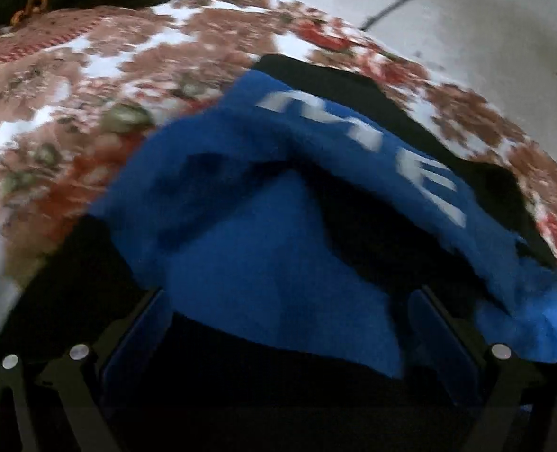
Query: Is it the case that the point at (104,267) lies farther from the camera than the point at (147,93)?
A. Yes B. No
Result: B
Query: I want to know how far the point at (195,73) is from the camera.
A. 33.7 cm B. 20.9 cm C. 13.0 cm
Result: A
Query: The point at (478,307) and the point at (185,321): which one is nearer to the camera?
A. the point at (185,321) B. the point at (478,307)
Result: A
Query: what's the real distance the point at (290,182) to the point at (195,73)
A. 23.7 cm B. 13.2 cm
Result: A
